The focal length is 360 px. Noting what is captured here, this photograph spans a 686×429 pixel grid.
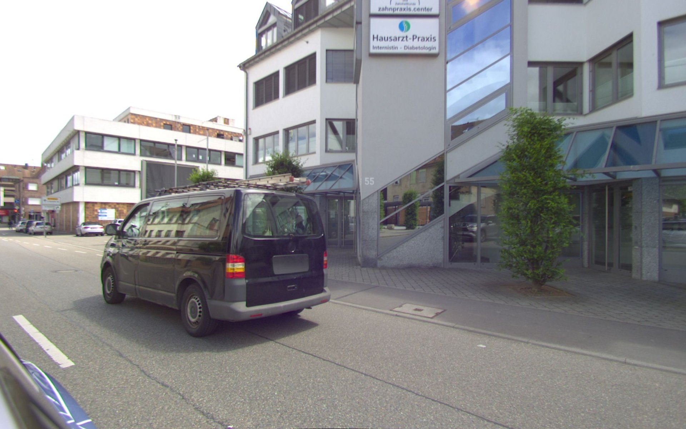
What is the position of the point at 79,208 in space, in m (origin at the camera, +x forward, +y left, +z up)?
(37.54, 27.24, 0.51)

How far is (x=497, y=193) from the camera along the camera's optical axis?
10561 mm

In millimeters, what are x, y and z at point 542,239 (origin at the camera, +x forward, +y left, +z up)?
(6964, -4002, -495)

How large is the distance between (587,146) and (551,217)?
386 centimetres

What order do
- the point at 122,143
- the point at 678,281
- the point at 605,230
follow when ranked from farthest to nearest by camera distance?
the point at 122,143
the point at 605,230
the point at 678,281

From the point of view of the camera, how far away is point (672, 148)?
804cm

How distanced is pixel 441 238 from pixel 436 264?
0.73 meters

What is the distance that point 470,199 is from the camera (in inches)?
416

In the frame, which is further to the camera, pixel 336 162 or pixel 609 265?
pixel 336 162

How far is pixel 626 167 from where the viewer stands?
7439 mm

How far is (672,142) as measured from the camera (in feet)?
26.7

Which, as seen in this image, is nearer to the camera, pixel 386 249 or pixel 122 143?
pixel 386 249

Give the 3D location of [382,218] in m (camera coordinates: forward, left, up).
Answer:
(10.31, -1.28, -0.14)

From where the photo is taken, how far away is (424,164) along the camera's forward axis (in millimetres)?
10190

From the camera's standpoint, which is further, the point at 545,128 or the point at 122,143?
the point at 122,143

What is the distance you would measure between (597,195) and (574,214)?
14.5ft

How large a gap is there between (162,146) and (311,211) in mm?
45367

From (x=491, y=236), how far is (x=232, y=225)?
10025 millimetres

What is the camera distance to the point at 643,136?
8.44 metres

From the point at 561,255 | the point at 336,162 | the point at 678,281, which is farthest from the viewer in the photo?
the point at 336,162

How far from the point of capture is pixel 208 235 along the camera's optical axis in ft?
15.9

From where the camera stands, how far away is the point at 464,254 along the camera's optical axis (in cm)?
1467

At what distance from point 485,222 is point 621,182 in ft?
13.3
